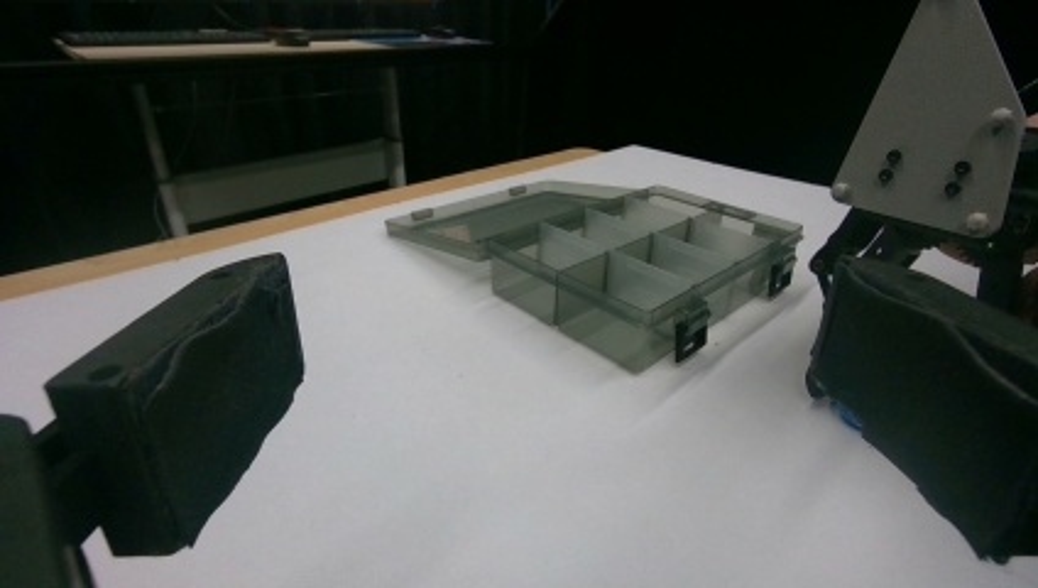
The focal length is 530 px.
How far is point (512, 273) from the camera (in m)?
0.351
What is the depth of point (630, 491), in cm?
22.3
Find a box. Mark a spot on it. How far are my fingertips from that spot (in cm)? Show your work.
Where the fingertips would meet: at (542, 271), depth ~ 10.8 cm
Box: at (637, 278), depth ~ 33.0 cm
Ahead = object depth - fingertip depth = 33.0 - 10.8 = 22.2 cm
Right of the fingertips ~ 6.9 cm
Down from the fingertips ~ -0.5 cm
Distance = sqrt(ahead**2 + right**2 + down**2) = sqrt(22.2**2 + 6.9**2 + (-0.5)**2) = 23.3 cm
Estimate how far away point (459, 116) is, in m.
1.834
